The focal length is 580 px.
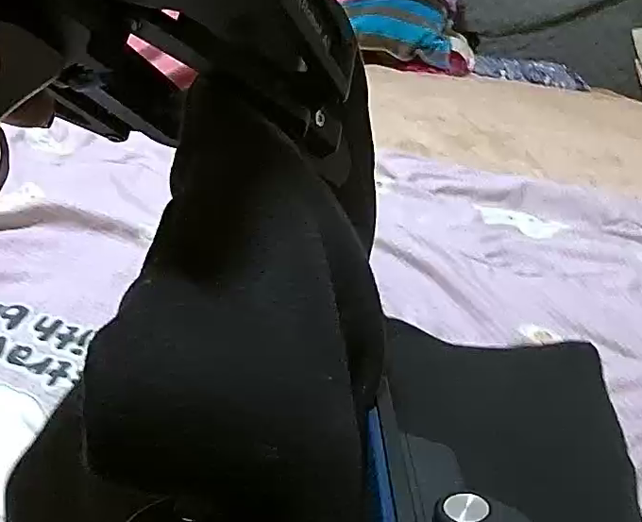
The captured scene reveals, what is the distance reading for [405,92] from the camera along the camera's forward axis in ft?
4.06

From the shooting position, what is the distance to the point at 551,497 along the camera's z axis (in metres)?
0.21

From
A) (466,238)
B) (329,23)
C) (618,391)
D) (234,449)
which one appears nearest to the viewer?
(234,449)

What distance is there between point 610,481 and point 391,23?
152.4cm

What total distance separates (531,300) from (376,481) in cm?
33.4

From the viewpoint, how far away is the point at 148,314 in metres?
0.08

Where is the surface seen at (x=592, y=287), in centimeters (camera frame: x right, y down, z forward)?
(21.2, 2.1, 41.7)

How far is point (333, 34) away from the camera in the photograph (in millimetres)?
124

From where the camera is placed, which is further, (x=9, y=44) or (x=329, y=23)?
(x=329, y=23)

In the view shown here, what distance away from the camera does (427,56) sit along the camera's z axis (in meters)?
1.56

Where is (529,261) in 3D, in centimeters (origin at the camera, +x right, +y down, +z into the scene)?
(16.9, 0.1, 44.8)

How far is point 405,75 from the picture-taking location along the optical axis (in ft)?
4.76

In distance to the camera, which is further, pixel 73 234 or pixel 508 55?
pixel 508 55

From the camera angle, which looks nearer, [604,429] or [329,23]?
[329,23]

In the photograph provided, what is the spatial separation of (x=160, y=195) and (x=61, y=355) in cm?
24.1

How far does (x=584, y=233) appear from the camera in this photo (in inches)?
20.12

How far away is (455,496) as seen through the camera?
0.263 ft

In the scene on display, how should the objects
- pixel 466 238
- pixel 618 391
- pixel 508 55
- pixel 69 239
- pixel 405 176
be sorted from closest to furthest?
pixel 618 391, pixel 69 239, pixel 466 238, pixel 405 176, pixel 508 55

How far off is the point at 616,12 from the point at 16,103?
205.9 cm

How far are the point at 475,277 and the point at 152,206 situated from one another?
279mm

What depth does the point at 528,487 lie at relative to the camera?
221 mm

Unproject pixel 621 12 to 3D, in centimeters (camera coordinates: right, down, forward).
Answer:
(102.8, -84.8, 165.4)
